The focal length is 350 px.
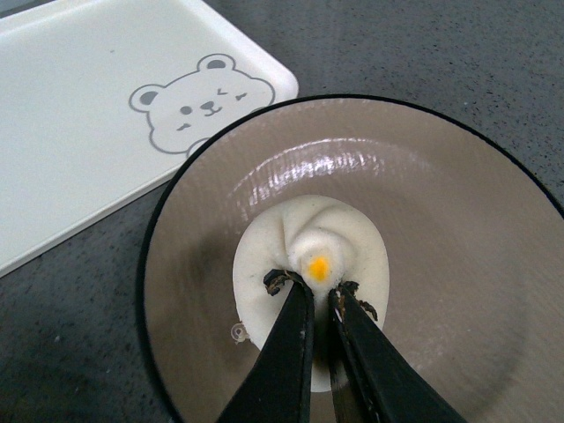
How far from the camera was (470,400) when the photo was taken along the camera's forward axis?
153 millimetres

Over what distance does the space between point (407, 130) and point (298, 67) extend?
147 millimetres

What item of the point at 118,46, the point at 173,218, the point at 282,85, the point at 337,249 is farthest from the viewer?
the point at 118,46

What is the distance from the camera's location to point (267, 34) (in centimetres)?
35.1

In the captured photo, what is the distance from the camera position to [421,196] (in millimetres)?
210

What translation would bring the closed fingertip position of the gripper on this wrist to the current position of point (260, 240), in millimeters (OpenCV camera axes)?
(-15, -14, 6)

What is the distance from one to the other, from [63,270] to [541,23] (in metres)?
0.482

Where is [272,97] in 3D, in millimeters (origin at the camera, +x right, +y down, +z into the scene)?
(-7, -100, 295)

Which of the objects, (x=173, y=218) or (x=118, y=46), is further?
(x=118, y=46)

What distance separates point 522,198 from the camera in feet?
0.614

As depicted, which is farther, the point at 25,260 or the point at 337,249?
the point at 25,260

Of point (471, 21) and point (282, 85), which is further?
point (471, 21)

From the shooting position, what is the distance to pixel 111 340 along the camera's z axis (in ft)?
0.621

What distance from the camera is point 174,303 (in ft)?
0.524

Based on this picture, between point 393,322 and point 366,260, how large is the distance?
0.087 m

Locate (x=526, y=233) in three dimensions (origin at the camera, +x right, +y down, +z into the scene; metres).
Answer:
(0.127, 0.009, 0.181)

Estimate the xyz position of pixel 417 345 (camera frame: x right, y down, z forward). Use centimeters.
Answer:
(6.6, 6.3, 17.0)

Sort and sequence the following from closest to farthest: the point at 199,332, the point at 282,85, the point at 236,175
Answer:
the point at 199,332 < the point at 236,175 < the point at 282,85

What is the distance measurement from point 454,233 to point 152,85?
272 mm

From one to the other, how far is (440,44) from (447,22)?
0.044 metres

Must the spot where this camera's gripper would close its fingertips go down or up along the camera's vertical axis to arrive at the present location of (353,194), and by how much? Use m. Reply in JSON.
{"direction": "up", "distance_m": 0.035}

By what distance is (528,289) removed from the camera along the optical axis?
17.1 centimetres

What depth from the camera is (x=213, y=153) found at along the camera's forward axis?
19.8 cm

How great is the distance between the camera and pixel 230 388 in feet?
0.483

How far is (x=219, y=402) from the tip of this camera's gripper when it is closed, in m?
0.073

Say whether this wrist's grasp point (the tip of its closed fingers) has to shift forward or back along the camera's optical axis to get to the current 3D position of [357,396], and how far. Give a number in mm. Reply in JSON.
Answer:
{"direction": "back", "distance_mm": 37}

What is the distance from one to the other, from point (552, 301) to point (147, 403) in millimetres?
201
